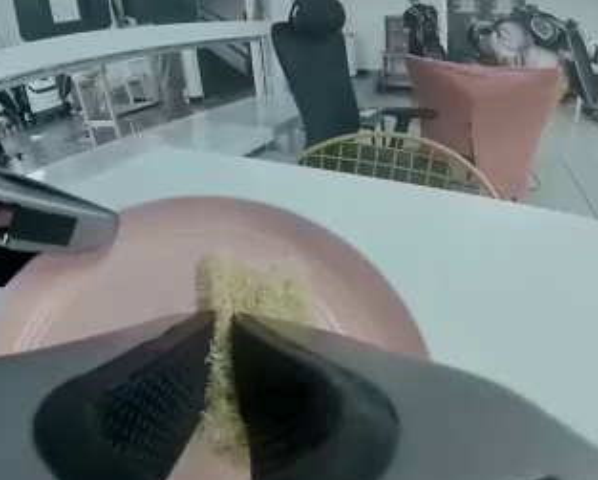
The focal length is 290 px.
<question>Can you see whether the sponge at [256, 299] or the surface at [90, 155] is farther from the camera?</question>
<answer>The surface at [90, 155]</answer>
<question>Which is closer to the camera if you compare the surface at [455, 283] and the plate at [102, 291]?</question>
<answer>The plate at [102, 291]</answer>
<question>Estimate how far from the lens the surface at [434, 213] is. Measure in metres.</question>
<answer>Approximately 0.324 metres</answer>
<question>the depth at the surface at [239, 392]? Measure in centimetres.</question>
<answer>Approximately 11.6 centimetres</answer>
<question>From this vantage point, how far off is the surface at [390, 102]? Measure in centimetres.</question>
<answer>Approximately 397.2 centimetres</answer>
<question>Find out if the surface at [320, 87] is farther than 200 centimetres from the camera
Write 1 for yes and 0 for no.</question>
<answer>0</answer>
